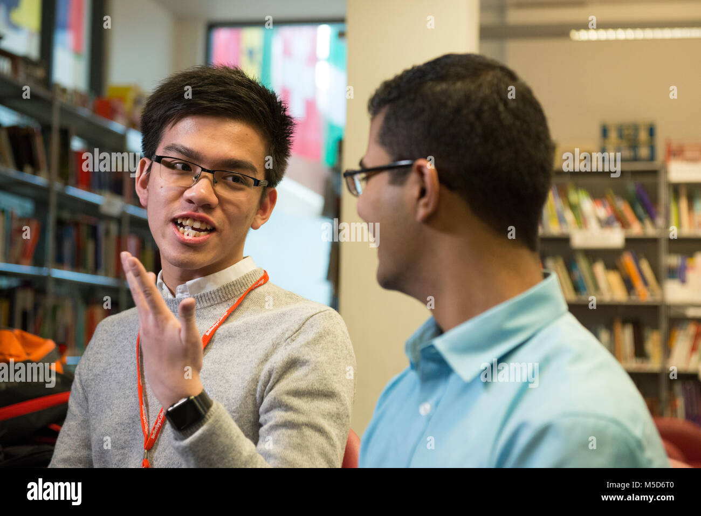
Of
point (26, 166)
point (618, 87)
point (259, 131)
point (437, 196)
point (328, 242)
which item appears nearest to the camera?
point (437, 196)

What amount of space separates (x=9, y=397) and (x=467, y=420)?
131 centimetres

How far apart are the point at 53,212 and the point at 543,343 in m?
3.91

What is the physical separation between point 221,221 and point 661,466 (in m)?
0.98

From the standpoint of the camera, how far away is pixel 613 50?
5.64 metres

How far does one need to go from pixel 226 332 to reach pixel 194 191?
30cm

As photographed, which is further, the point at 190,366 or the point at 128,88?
the point at 128,88

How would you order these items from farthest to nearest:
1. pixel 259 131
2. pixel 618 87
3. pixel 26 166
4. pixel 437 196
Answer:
pixel 618 87 > pixel 26 166 > pixel 259 131 > pixel 437 196

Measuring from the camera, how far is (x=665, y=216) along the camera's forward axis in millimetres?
4793

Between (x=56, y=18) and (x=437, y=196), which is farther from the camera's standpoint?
(x=56, y=18)

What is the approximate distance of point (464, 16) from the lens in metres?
2.97

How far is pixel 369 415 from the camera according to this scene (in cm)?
299

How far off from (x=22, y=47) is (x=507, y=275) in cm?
488

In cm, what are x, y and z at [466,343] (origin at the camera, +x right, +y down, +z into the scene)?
(15, 11, 81)

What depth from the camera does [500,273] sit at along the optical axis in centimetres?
82

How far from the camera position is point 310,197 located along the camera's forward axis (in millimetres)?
5832

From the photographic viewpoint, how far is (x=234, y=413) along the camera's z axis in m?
1.23

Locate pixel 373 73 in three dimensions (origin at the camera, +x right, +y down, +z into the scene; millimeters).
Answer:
(108, -870, 3041)

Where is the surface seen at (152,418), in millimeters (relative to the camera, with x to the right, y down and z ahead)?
(-398, 322, 1294)

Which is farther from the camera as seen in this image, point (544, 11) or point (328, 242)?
point (544, 11)

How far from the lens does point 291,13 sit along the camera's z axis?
6.32 m

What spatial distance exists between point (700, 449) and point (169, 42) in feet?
19.0
